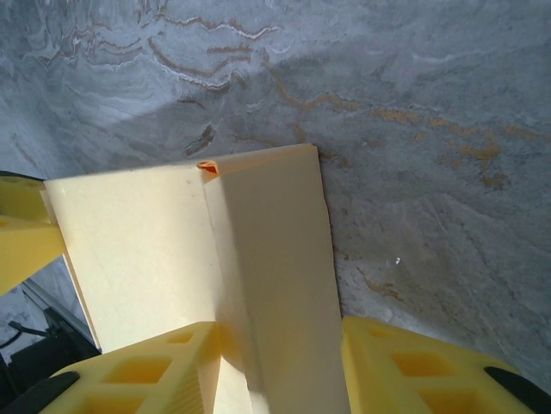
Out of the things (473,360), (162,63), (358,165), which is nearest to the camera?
(473,360)

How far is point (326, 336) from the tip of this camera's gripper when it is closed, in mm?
19

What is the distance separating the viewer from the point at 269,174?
0.276ft

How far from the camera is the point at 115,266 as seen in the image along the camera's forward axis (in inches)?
5.38

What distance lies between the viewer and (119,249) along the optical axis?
128mm

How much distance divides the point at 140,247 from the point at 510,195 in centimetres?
10.7

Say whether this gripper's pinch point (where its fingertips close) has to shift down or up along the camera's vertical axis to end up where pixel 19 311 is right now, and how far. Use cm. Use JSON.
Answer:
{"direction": "down", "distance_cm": 16.9}

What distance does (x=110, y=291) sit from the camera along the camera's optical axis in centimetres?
15.1

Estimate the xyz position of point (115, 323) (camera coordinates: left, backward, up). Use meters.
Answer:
(0.077, -0.160, -0.056)

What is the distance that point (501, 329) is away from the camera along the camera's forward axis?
0.08 meters

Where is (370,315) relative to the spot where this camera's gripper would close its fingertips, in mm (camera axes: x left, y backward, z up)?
(-29, -15, 0)

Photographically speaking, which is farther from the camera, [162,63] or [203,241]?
[162,63]

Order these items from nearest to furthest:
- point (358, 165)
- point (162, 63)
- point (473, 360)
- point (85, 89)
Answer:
point (473, 360)
point (358, 165)
point (162, 63)
point (85, 89)

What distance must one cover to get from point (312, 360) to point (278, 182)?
5.4cm

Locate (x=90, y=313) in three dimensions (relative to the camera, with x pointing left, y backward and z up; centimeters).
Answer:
(10.3, -18.5, -5.9)

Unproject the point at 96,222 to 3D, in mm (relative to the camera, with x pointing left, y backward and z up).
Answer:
(73, -136, -6)

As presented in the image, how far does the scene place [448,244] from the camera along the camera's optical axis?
0.09m

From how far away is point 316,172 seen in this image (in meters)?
0.10

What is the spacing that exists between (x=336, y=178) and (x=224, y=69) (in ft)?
0.19

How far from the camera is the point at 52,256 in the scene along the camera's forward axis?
176mm

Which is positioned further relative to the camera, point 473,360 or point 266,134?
point 266,134

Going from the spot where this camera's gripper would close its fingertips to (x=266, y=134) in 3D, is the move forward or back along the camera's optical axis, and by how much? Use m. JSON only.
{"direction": "forward", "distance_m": 0.022}

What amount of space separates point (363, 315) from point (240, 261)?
5.5 centimetres

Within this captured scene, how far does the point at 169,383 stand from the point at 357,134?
2.92 inches

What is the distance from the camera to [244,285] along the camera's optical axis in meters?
0.08

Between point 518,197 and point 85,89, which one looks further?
point 85,89

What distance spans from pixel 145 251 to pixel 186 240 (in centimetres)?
3.0
